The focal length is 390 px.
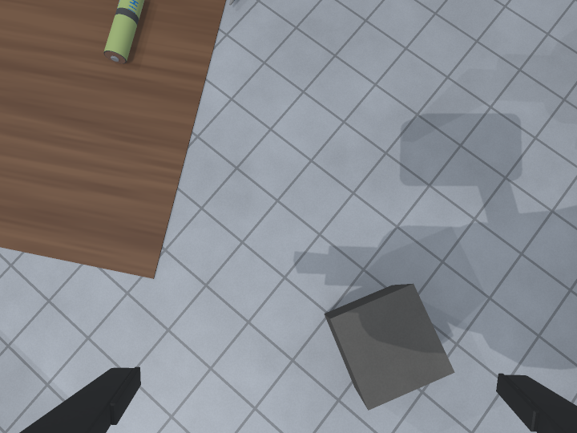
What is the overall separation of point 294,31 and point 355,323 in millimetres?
197

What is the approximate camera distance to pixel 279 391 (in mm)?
225

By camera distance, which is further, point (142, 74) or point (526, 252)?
point (142, 74)

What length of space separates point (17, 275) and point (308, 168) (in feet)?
0.63

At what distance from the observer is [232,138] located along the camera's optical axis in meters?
0.25

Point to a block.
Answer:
(388, 344)

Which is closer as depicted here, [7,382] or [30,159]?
[7,382]

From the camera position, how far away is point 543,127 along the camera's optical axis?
251 millimetres

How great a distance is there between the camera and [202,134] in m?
0.26

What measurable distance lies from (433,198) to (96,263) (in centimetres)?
21.2

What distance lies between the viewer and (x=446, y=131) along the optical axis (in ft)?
0.83

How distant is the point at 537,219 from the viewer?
0.24 metres

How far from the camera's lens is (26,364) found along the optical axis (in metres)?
0.23

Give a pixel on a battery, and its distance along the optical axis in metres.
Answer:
(123, 30), 0.255 metres

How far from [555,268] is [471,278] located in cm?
5.1

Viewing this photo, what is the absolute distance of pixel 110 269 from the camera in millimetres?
239

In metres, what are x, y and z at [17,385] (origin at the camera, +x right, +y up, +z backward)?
(-0.158, -0.098, -0.229)

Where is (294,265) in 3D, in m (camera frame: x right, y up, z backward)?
(0.004, -0.030, -0.238)
